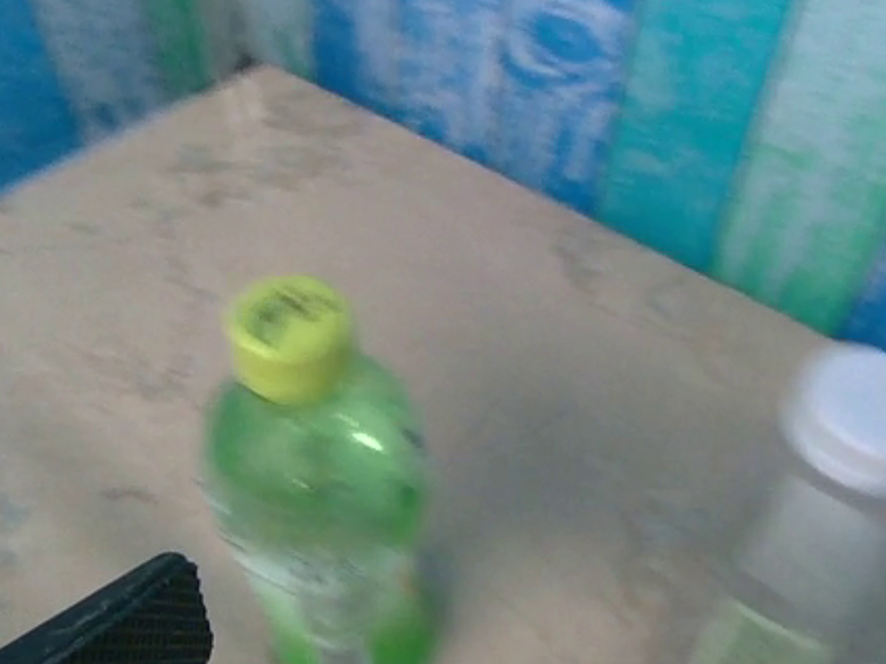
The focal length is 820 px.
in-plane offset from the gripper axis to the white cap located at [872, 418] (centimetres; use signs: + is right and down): +8.7, +5.4
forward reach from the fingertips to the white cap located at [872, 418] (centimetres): 11.5
